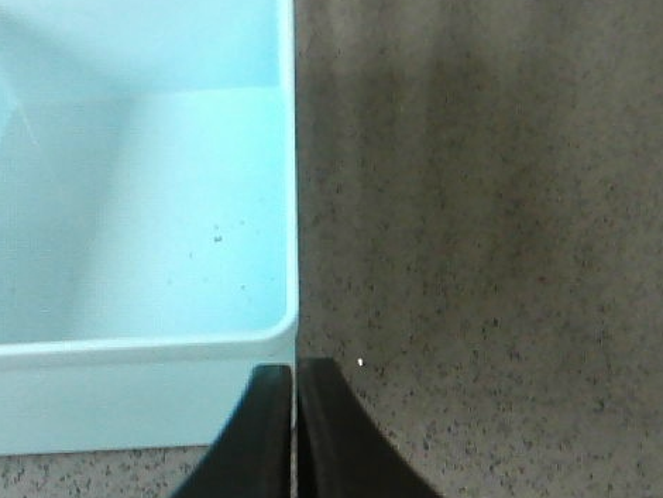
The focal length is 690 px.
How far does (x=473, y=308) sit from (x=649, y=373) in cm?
9.1

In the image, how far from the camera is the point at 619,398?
0.35 metres

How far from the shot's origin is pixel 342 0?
2.048 feet

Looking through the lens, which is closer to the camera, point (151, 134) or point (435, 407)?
point (435, 407)

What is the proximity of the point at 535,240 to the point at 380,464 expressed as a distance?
0.36 metres

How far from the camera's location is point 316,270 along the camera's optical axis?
1.349ft

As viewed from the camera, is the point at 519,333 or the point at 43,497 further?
the point at 519,333

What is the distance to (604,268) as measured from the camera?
15.76 inches

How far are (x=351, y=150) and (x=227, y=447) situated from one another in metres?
0.41

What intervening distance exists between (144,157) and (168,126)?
36 mm

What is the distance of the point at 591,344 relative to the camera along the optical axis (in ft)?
1.21

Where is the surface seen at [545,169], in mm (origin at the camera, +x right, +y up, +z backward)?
(140, 52, -458)

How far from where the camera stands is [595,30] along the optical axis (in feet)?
1.84

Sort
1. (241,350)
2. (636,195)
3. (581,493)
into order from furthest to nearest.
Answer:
(636,195)
(581,493)
(241,350)

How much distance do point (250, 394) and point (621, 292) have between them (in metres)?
0.34

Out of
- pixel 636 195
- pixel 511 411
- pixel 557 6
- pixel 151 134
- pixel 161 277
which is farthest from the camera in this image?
pixel 557 6

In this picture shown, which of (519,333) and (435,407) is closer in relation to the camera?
(435,407)

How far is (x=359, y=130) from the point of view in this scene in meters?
0.50

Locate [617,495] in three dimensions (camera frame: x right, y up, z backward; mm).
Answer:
(126, -109, -316)

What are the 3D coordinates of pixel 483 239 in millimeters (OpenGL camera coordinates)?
(91, 6, -421)

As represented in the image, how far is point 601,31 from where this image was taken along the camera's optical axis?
560 millimetres

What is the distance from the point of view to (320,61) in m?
0.56

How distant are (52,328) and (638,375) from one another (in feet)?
1.03
